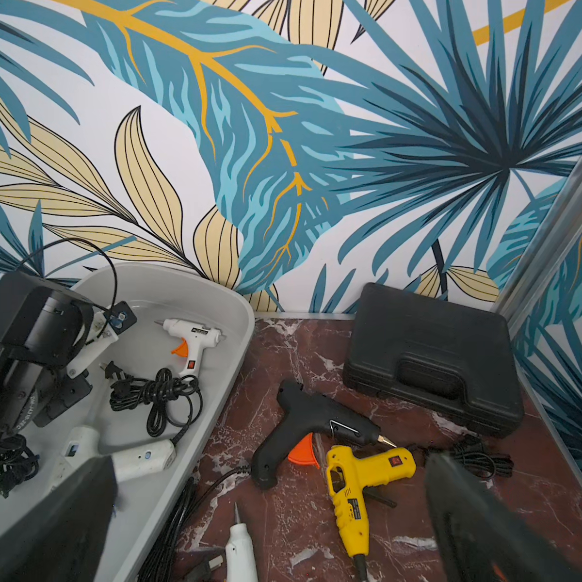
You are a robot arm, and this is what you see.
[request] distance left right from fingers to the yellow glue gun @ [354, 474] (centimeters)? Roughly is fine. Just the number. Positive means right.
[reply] 11
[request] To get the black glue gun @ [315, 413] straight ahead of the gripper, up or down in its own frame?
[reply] down
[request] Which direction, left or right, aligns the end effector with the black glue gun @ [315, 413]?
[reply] right
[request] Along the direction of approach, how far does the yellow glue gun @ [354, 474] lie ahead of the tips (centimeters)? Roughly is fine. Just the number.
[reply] 21
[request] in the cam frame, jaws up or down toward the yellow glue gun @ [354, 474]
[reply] down
